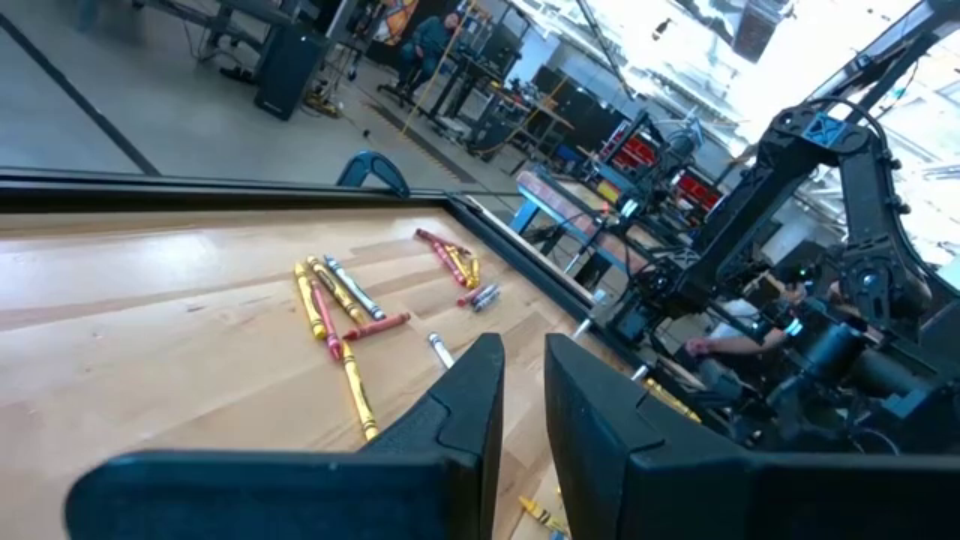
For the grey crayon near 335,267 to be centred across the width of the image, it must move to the right.
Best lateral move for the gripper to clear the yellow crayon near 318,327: right.
